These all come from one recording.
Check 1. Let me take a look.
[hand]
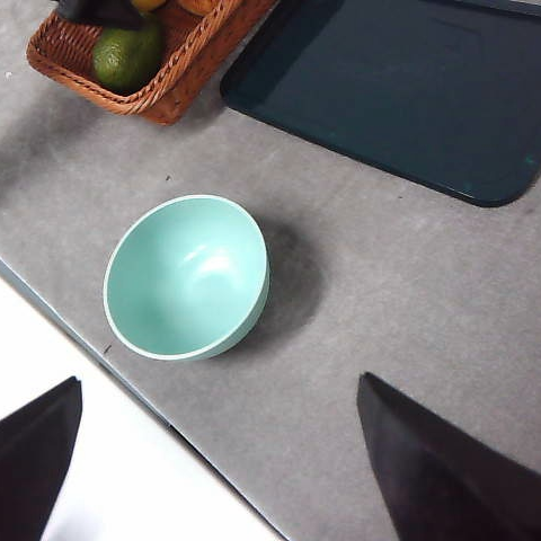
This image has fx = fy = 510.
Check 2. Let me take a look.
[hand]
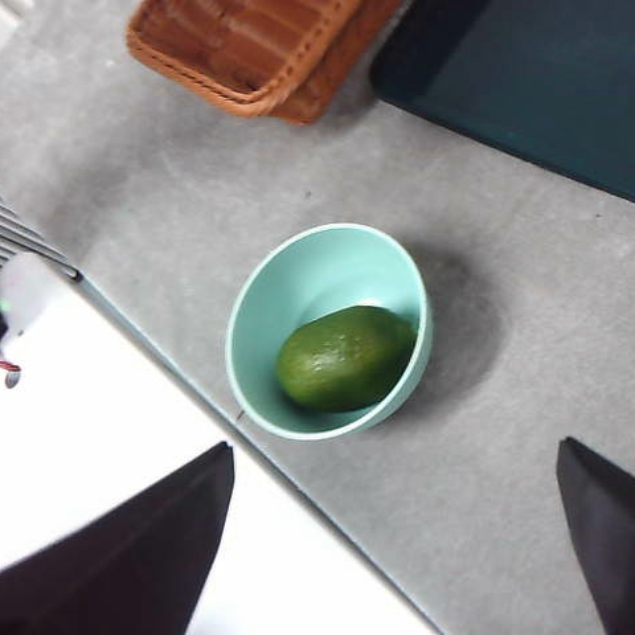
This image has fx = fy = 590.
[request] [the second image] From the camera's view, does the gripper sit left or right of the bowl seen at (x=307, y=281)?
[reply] right
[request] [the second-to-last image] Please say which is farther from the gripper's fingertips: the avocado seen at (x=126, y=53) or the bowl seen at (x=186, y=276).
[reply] the avocado
